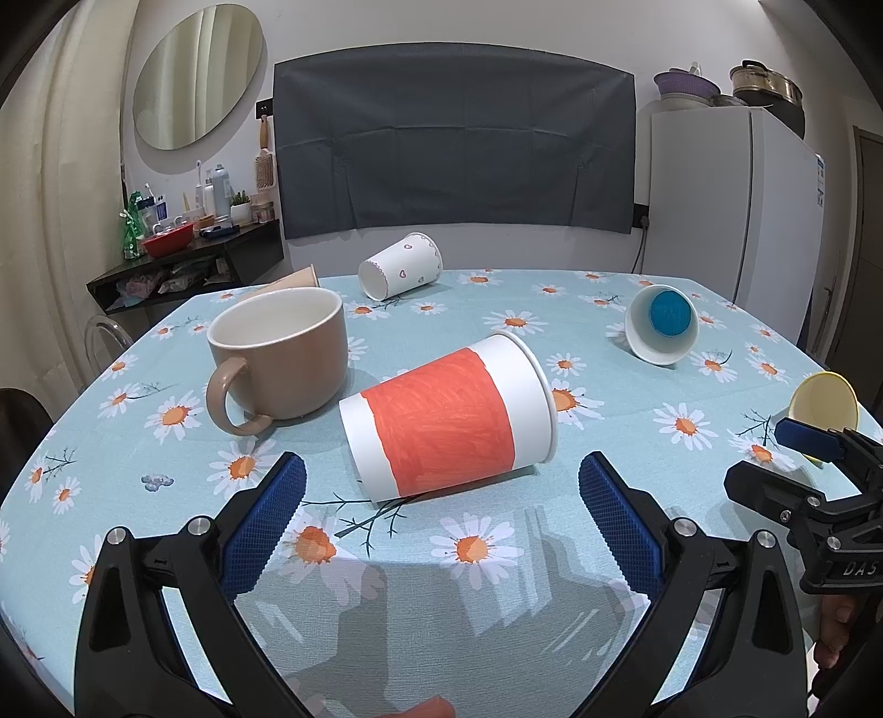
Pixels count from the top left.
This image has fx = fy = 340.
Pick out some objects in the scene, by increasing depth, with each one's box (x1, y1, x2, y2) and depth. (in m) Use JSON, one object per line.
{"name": "red and white paper cup", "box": [339, 331, 557, 501], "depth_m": 0.143}
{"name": "brown ceramic mug", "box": [206, 287, 348, 436], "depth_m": 0.176}
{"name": "beige paper cup", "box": [238, 265, 320, 302], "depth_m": 0.303}
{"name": "beige paper cup", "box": [358, 233, 443, 301], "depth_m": 0.405}
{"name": "red bowl", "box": [143, 223, 194, 258], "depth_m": 0.659}

